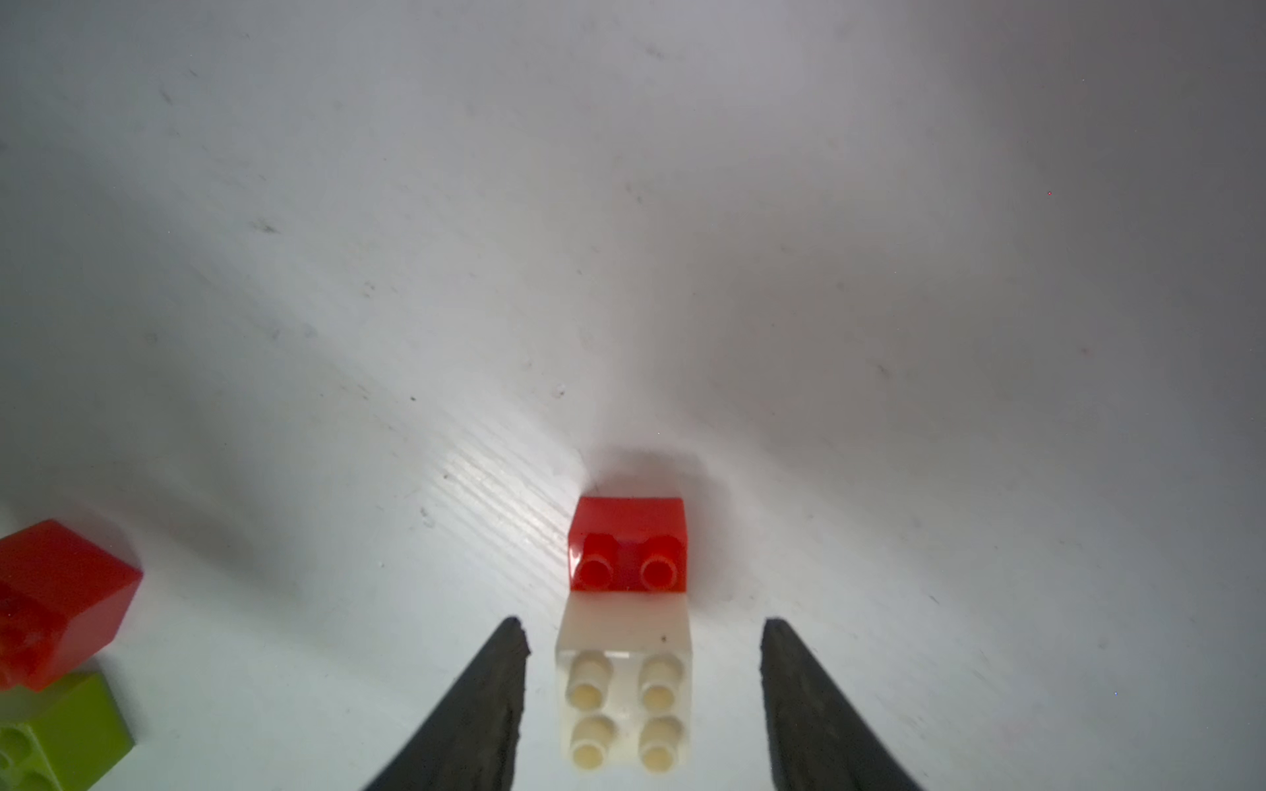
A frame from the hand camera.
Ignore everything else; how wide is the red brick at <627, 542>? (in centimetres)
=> about 3.1 centimetres
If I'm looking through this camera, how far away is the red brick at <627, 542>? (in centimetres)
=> about 11.3 centimetres
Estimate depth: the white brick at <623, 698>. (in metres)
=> about 0.103 metres
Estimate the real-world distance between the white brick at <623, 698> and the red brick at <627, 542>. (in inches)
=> about 1.3 inches
